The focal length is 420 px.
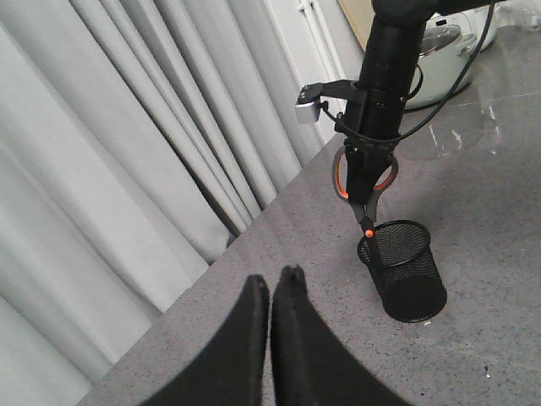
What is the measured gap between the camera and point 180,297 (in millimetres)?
793

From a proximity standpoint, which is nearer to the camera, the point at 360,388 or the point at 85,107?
the point at 360,388

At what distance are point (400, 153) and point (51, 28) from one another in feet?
2.310

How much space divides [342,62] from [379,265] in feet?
2.706

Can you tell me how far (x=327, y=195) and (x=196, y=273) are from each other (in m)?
0.317

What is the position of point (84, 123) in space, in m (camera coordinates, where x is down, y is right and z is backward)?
(-0.105, -0.308, -0.695)

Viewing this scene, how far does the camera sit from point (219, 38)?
3.003ft

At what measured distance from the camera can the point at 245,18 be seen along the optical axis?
0.977 metres

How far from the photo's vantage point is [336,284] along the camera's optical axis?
0.645 metres

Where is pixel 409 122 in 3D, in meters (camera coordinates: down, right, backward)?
(-0.159, 0.345, -1.042)

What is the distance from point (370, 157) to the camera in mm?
460

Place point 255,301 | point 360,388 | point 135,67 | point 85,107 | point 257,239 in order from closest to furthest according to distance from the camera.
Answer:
point 360,388, point 255,301, point 85,107, point 135,67, point 257,239

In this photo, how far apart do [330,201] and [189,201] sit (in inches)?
11.52

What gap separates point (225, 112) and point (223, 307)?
426mm

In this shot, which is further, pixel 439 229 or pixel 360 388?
pixel 439 229

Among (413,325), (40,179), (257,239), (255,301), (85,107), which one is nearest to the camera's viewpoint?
(255,301)

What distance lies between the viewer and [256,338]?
80mm

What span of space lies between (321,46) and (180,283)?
717 mm

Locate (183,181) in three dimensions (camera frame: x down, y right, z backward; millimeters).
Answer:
(-10, -176, -842)

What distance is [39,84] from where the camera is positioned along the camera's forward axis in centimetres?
61.9

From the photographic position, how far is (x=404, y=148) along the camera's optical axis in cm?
93.3

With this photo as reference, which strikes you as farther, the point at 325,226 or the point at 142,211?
the point at 325,226

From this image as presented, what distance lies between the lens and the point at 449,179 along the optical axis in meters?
0.757
